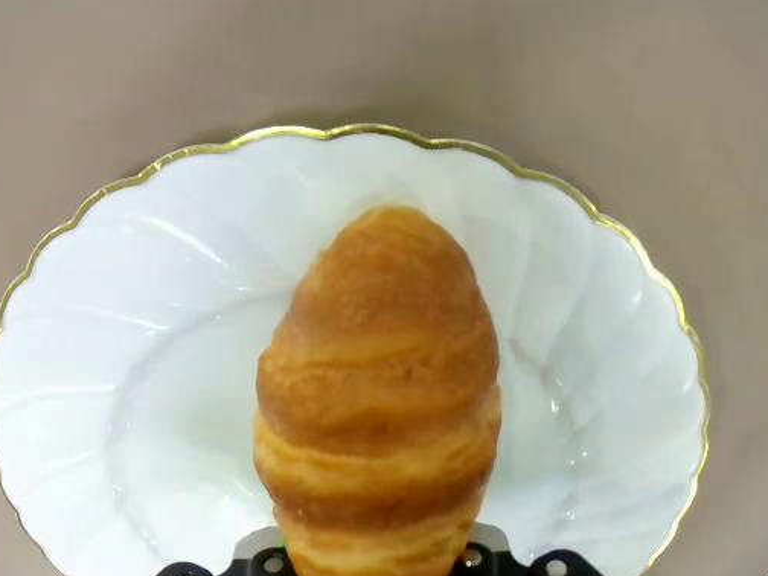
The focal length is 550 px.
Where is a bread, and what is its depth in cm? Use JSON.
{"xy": [378, 413], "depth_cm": 9.2}
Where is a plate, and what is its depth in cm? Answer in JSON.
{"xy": [133, 368], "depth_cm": 13.4}
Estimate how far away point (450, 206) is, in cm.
10.7
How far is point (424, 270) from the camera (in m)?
0.09
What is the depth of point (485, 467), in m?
0.10
